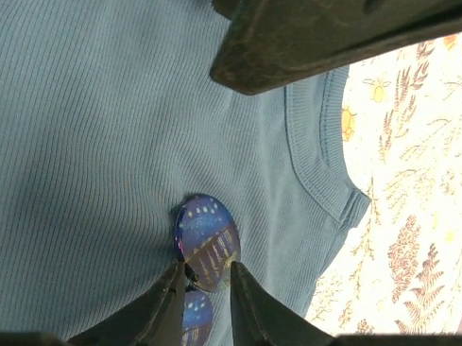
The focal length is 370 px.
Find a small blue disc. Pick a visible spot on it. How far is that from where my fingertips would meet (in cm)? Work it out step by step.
Where the fingertips would meet: at (206, 270), depth ≈ 14.9 cm
Small blue disc: at (206, 236), depth ≈ 16.1 cm
Ahead = object depth − fingertip depth = 16.1 − 14.9 = 1.2 cm
Right of the fingertips ≈ 0.0 cm
Down from the fingertips ≈ -1.3 cm
Straight-line distance = √(ahead² + right² + down²) = √(1.2² + 0.0² + (-1.3)²) = 1.8 cm
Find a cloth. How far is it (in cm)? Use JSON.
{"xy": [68, 114], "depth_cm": 13.1}
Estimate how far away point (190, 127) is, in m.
0.161
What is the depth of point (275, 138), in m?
0.193
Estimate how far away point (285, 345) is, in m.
0.071
